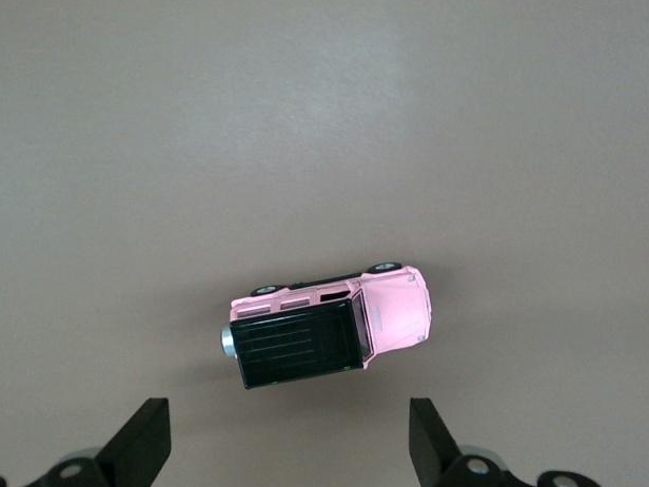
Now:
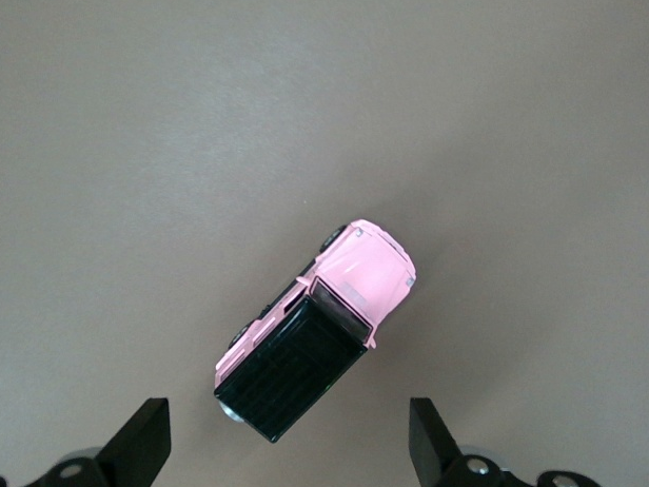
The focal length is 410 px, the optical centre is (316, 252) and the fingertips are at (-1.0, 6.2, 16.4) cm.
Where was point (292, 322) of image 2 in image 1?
[324, 311]
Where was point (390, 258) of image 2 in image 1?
[420, 312]
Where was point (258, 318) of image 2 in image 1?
[288, 287]
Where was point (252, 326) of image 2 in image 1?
[283, 290]
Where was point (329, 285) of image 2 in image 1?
[365, 301]
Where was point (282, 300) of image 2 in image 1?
[321, 288]
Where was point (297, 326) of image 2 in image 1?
[326, 316]
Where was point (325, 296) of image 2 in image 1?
[357, 307]
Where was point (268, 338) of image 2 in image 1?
[298, 311]
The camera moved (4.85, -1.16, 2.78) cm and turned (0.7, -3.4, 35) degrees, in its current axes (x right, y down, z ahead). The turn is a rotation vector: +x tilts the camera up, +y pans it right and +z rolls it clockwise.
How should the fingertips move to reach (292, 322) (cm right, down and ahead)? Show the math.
Same point in image 1: (324, 311)
Lens distortion: small
With the camera's turn undone = (324, 311) rotated by (-0.7, 3.4, -35) degrees = (381, 294)
Parallax in x = 381 - 292 = 89 px
Pixels from centre = 381 - 316 = 65 px
Depth = (focal length * move right - pixels from centre * move ahead) / parallax = (410 * 4.85 - 65 * 2.78) / 89 = (1988.5 - 180.7) / 89 = 1807.8 / 89 = 20.3 cm
Right of the camera = (x - centre x) * depth / focal length = (292 - 316) * 20.3 / 410 = -1.2 cm
Down from the camera = (y - centre y) * depth / focal length = (322 - 252) * 20.3 / 410 = 3.5 cm
From the fingertips = (right, down, depth) - fingertips = (-1.2, 3.5, 20.3) - (-1.0, 6.2, 16.4) = (-0.2, -2.7, 3.9) cm
Between the fingers? no
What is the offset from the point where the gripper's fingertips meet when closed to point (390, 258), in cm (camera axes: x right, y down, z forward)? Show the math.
Same point in image 1: (420, 312)
Lens distortion: small
With the camera's turn undone = (420, 312) rotated by (-0.7, 3.4, -35) degrees = (463, 239)
Parallax in x = 463 - 390 = 73 px
Pixels from centre = 463 - 316 = 147 px
Depth = (focal length * move right - pixels from centre * move ahead) / parallax = (410 * 4.85 - 147 * 2.78) / 73 = (1988.5 - 408.66) / 73 = 1579.84 / 73 = 21.6 cm
Right of the camera = (x - centre x) * depth / focal length = (390 - 316) * 21.6 / 410 = 3.9 cm
Down from the camera = (y - centre y) * depth / focal length = (258 - 252) * 21.6 / 410 = 0.3 cm
From the fingertips = (right, down, depth) - fingertips = (3.9, 0.3, 21.6) - (-1.0, 6.2, 16.4) = (4.9, -5.9, 5.2) cm
Between the fingers? no
